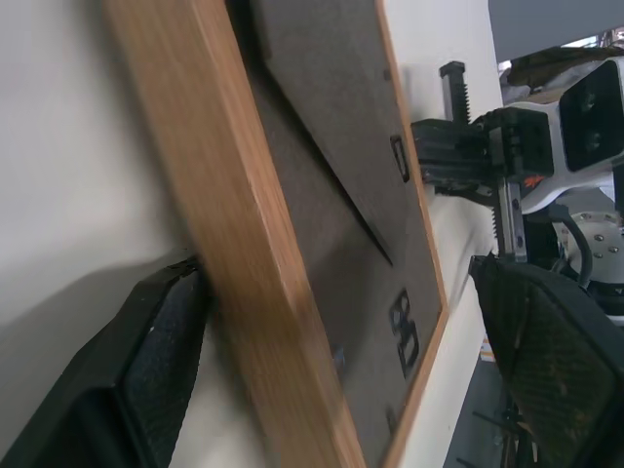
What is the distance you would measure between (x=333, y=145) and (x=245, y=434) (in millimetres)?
84

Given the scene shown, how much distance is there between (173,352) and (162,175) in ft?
0.137

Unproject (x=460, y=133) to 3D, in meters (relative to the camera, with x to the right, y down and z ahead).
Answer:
(0.084, -0.058, 0.216)

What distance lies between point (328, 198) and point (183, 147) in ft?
0.125

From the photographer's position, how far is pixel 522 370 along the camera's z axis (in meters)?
0.078

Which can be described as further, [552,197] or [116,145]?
[552,197]

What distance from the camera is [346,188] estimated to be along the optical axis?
0.348ft

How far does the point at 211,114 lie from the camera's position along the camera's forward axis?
7.2 cm

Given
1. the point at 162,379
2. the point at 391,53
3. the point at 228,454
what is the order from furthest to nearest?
the point at 391,53
the point at 228,454
the point at 162,379

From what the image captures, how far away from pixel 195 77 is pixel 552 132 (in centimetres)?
21.2

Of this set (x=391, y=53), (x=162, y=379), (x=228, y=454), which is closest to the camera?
(x=162, y=379)

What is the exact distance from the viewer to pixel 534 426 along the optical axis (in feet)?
0.248

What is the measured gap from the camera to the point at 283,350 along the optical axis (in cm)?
8.3

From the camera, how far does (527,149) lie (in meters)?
0.211

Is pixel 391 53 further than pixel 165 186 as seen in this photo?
Yes

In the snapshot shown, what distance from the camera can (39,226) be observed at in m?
0.072

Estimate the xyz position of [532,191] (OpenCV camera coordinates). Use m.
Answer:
(0.130, -0.026, 0.226)

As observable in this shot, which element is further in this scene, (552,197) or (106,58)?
(552,197)

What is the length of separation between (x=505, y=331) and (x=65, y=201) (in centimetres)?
9.7

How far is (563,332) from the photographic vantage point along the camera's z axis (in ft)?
0.214

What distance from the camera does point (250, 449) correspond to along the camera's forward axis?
0.358 ft

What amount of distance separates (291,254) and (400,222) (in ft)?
0.244

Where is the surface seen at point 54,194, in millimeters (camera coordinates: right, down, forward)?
(-51, -8, 75)
